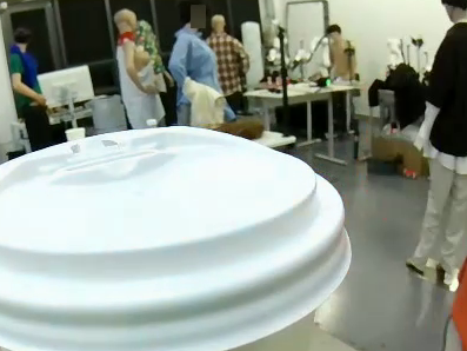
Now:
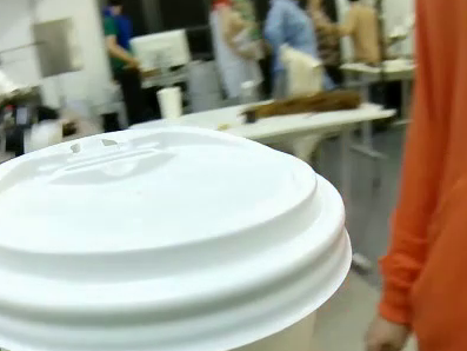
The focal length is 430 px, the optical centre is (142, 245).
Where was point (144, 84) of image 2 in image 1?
[51, 120]
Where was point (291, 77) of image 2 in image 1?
[194, 109]
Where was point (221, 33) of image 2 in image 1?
[126, 68]
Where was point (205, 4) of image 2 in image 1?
[111, 37]
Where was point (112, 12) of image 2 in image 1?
[19, 49]
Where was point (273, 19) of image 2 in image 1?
[177, 52]
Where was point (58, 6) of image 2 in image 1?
out of view
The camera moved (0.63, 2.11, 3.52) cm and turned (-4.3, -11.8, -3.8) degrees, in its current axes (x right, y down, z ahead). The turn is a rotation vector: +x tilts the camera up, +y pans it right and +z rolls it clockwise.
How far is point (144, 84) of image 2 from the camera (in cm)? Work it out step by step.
Same point in image 1: (51, 120)
Lens distortion: too large to triangulate
Estimated depth ≈ 458.4 cm
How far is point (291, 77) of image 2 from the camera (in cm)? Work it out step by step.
Same point in image 1: (194, 109)
Lens distortion: too large to triangulate
Estimated depth ≈ 248.5 cm
